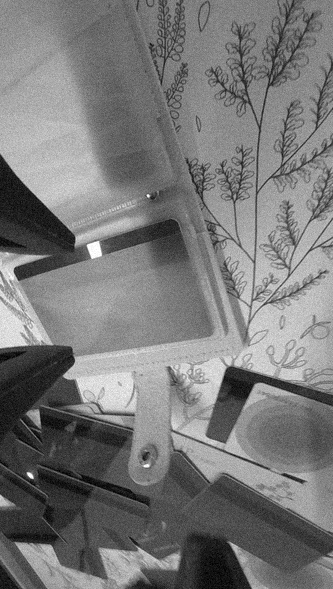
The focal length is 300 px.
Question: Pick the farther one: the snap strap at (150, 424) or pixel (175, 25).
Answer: Of the two, the snap strap at (150, 424) and pixel (175, 25), the farther is the snap strap at (150, 424).

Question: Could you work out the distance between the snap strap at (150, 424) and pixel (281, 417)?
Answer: The distance of the snap strap at (150, 424) from pixel (281, 417) is about 66 mm.

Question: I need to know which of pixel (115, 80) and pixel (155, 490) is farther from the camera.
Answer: When pixel (115, 80) and pixel (155, 490) are compared by camera distance, the farther is pixel (155, 490).

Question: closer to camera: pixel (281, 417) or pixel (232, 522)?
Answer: Between pixel (281, 417) and pixel (232, 522), the lens is nearest to pixel (281, 417).

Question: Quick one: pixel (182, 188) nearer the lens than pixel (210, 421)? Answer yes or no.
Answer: yes

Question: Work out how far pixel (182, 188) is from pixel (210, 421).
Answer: The real-world distance between pixel (182, 188) and pixel (210, 421) is approximately 122 mm.

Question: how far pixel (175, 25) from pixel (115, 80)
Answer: The actual distance between pixel (175, 25) and pixel (115, 80) is close to 26 mm.

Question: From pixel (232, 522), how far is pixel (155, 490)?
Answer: The straight-line distance between pixel (232, 522) and pixel (155, 490) is 55 mm.

